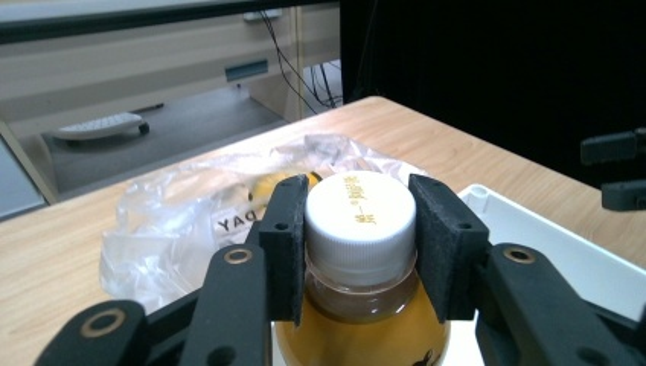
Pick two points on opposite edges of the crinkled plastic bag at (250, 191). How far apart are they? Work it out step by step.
True size ≈ 27.2 cm
Opposite edges: (101, 267), (352, 140)
Apparent size = √((352 - 101)² + (267 - 140)²) = 281 px
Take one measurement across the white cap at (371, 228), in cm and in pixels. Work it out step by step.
True size ≈ 2.7 cm
Opposite edges: (307, 228), (413, 228)
Apparent size = 413 - 307 = 106 px
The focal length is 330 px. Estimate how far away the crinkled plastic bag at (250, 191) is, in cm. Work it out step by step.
Depth = focal length × true size / apparent size = 330 × 27.2 / 281 = 31.9 cm
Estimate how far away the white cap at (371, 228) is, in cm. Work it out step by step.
Depth = focal length × true size / apparent size = 330 × 2.7 / 106 = 8.4 cm
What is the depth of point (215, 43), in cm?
138.6
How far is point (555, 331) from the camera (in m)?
0.049
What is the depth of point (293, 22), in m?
1.547
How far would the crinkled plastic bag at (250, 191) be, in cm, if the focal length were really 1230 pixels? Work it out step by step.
Depth = focal length × true size / apparent size = 1230 × 27.2 / 281 = 119.1 cm
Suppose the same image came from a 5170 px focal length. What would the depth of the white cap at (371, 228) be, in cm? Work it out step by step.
Depth = focal length × true size / apparent size = 5170 × 2.7 / 106 = 131.7 cm
